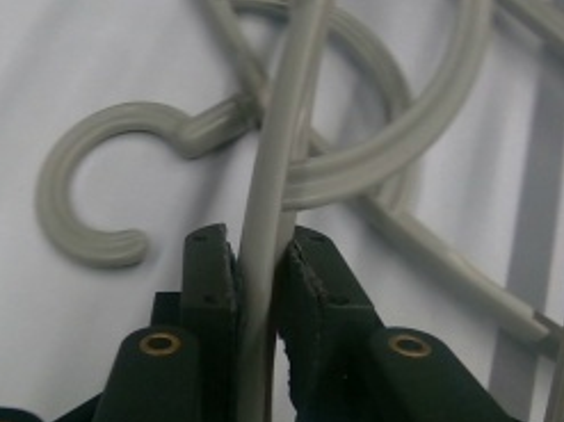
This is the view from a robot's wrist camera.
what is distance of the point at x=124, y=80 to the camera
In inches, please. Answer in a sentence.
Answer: The estimated depth of the point at x=124, y=80 from the camera is 7.7 in.
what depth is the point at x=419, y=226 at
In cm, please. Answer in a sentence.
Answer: The camera is separated from the point at x=419, y=226 by 15.8 cm.
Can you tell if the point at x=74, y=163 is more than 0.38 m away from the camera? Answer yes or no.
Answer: no
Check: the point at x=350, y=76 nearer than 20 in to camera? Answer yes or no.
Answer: yes
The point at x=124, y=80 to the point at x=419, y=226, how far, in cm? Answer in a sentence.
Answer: The point at x=124, y=80 and the point at x=419, y=226 are 12.6 cm apart.
